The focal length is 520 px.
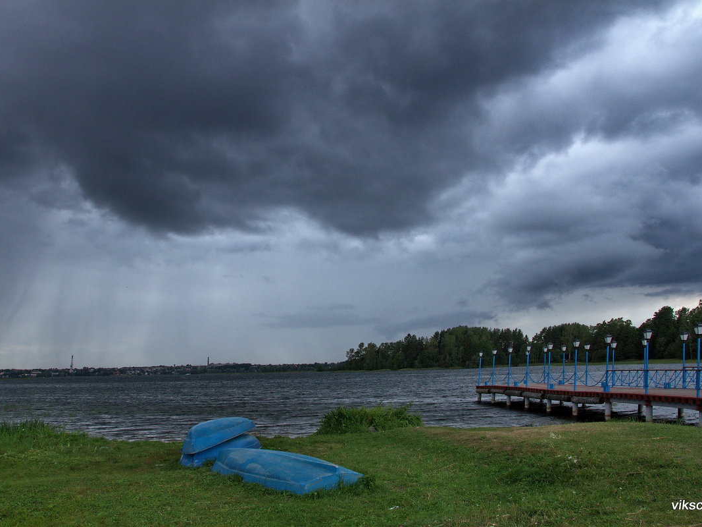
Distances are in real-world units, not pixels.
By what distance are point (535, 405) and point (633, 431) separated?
115 feet

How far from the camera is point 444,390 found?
233ft

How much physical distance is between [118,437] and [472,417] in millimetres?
23068

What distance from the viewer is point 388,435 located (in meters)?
17.1

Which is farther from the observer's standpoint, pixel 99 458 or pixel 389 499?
pixel 99 458

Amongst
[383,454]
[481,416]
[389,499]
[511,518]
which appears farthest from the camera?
[481,416]

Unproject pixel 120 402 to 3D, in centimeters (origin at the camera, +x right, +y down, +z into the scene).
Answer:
(-2776, 1680, 6152)

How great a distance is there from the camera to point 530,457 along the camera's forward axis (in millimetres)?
10814

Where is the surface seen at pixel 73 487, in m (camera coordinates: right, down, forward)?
(-5.95, 4.79, 10.92)

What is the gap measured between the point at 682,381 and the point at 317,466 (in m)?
31.1

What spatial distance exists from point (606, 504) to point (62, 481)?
36.8 ft

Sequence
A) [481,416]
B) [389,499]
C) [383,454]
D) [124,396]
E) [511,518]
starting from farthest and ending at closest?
[124,396]
[481,416]
[383,454]
[389,499]
[511,518]

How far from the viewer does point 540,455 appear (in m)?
10.7

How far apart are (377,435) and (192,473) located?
23.9 feet

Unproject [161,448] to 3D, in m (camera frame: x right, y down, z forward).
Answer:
(-6.70, 6.53, 18.08)

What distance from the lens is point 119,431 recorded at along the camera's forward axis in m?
31.1

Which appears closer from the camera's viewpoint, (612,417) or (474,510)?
(474,510)

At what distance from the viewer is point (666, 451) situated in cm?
1027

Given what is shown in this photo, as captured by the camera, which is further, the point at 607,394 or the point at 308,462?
the point at 607,394

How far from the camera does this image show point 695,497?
307 inches

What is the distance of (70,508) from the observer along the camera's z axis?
894 centimetres

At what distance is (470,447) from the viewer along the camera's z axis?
42.7 ft

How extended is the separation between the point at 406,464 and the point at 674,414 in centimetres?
3185
